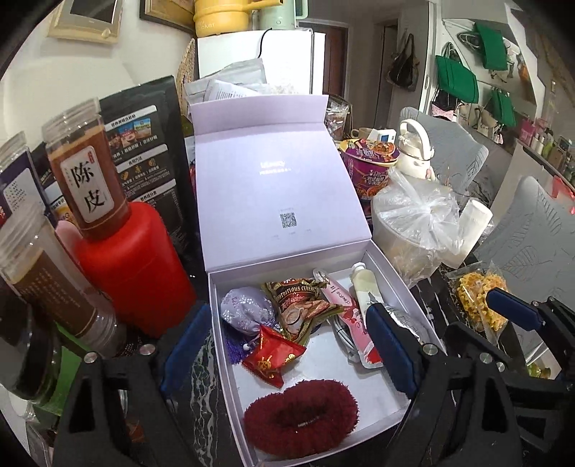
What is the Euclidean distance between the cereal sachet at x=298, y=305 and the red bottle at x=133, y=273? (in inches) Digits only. 6.5
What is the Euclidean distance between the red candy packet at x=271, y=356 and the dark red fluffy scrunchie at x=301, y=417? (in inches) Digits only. 2.7
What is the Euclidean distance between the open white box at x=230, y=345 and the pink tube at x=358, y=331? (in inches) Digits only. 5.8
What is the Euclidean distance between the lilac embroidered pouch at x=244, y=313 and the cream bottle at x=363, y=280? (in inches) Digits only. 6.0
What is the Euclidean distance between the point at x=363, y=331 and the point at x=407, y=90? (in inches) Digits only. 88.3
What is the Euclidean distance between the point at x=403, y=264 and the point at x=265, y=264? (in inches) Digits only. 7.7
